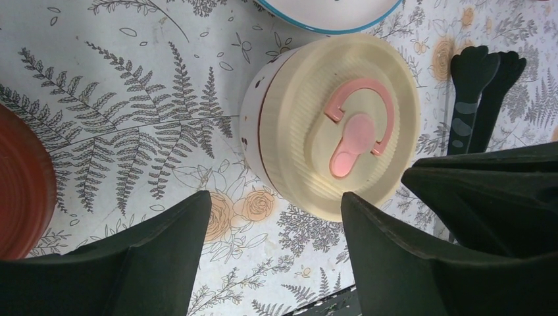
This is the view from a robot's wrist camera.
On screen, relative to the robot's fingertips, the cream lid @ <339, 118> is higher.
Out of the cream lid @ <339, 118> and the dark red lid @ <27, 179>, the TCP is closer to the cream lid.
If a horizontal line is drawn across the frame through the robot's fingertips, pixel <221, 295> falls below it.
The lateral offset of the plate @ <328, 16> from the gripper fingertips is 0.038 m to the right.
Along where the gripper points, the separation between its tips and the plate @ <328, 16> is 0.133 m.
